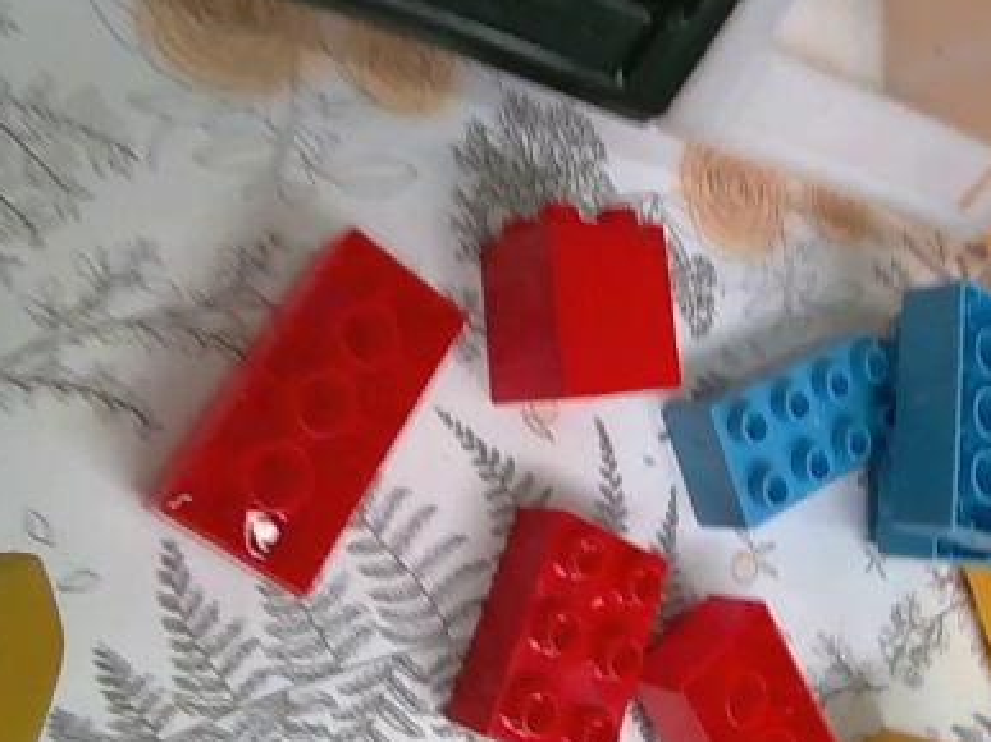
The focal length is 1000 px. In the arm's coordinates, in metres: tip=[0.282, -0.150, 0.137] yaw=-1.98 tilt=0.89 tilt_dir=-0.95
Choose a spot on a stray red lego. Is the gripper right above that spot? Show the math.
Stray red lego: at (743, 735)
Going straight down, the gripper lands at: (242, 557)
Offset right in the picture ≈ 0.116 m
Offset up in the picture ≈ -0.042 m
Picture right, in the arm's axes = (cos(yaw), sin(yaw)) = (cos(-1.98), sin(-1.98)) = (-0.398, -0.917)
Picture up, in the arm's axes = (-sin(yaw), cos(yaw)) = (0.917, -0.398)
Move = offset right · picture right + offset up · picture up = 0.116 · (-0.398, -0.917) + (-0.042) · (0.917, -0.398) = (-0.085, -0.090) m
New position = tip + move = (0.282, -0.150) + (-0.085, -0.090) = (0.197, -0.240) m
Length of the move = √((-0.085)² + (-0.090)²) = 0.124 m
Lined up (within 0.02 m)? 0.124 ≥ 0.02, so no
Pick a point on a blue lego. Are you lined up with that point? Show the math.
Blue lego: at (761, 443)
Going straight down, the gripper lands at: (242, 557)
Offset right in the picture ≈ 0.124 m
Offset up in the picture ≈ 0.022 m
Picture right, in the arm's axes = (cos(yaw), sin(yaw)) = (cos(-1.98), sin(-1.98)) = (-0.398, -0.917)
Picture up, in the arm's axes = (-sin(yaw), cos(yaw)) = (0.917, -0.398)
Move = offset right · picture right + offset up · picture up = 0.124 · (-0.398, -0.917) + 0.022 · (0.917, -0.398) = (-0.029, -0.122) m
New position = tip + move = (0.282, -0.150) + (-0.029, -0.122) = (0.253, -0.272) m
Length of the move = √((-0.029)² + (-0.122)²) = 0.125 m
Lined up (within 0.02 m)? 0.125 ≥ 0.02, so no
